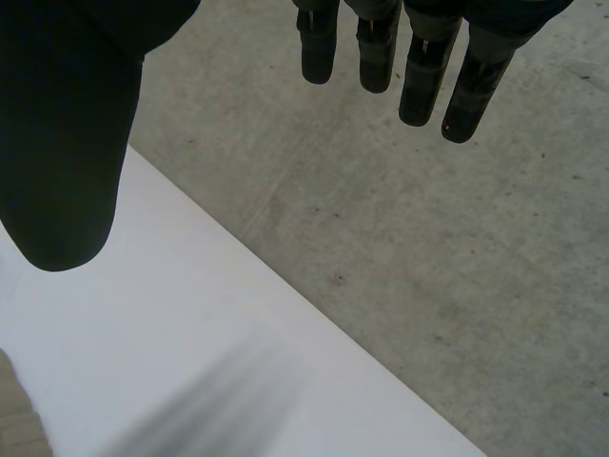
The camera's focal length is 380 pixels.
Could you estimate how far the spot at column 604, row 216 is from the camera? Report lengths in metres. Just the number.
0.555
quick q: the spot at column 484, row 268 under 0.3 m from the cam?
no
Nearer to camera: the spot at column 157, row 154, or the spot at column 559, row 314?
spot at column 559, row 314
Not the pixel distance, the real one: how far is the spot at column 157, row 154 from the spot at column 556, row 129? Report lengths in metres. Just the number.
0.753
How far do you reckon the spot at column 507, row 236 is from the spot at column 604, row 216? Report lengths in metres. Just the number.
0.133
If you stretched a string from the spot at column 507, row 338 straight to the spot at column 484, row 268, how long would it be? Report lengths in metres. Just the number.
0.121
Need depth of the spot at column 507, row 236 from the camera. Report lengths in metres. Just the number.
0.605
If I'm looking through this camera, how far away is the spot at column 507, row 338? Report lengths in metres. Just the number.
0.618
